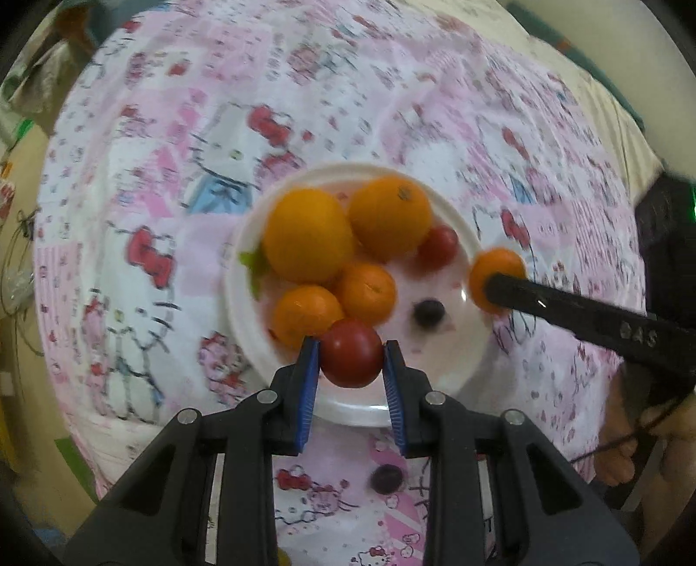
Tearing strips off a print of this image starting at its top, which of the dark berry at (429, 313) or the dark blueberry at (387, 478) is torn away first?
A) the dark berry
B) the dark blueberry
A
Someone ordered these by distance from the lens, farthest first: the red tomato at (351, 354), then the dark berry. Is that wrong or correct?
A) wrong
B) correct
A
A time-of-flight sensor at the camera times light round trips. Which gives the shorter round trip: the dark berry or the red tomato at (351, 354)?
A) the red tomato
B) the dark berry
A
